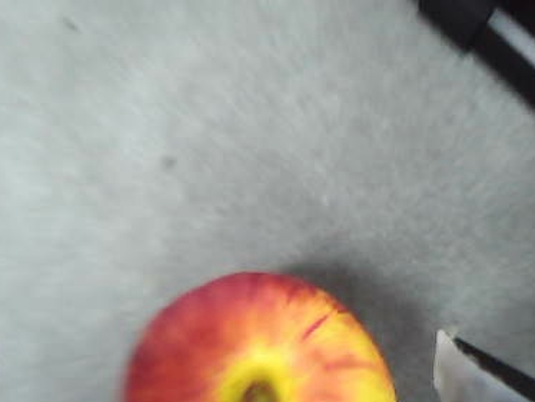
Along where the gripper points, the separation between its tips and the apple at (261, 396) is 0.01 m.
